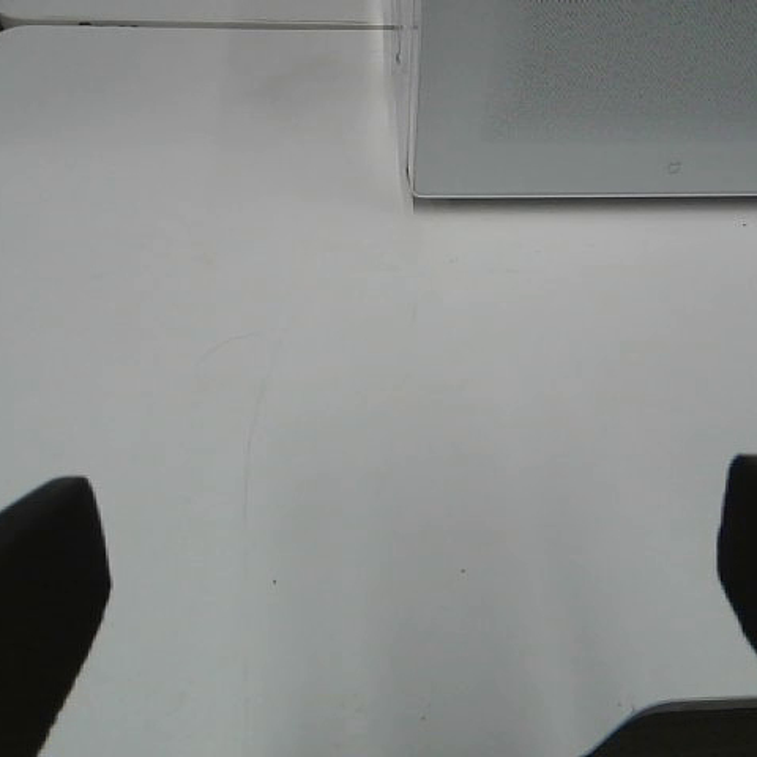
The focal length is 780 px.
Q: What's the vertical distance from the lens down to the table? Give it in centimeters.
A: 35.8cm
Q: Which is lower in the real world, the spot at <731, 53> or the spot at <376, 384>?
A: The spot at <376, 384>
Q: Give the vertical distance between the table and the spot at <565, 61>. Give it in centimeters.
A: 11.3cm
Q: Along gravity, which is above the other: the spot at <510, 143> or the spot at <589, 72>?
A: The spot at <589, 72>
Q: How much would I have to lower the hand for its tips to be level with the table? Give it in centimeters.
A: 24.4cm
